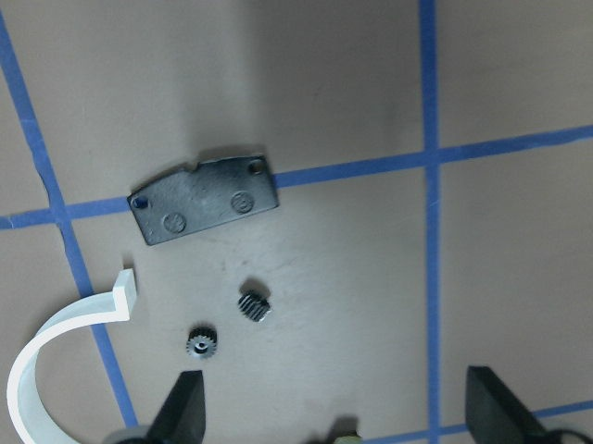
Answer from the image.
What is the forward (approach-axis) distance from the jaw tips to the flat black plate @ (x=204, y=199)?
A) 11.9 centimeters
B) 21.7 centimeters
A
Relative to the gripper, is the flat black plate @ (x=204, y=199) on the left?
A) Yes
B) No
A
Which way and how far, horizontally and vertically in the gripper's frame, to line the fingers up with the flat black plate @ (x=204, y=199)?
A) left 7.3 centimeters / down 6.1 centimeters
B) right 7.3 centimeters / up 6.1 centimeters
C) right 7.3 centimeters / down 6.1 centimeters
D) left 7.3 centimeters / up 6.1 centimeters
D
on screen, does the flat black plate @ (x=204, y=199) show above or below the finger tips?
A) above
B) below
A
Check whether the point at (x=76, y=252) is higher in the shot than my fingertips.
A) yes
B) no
A
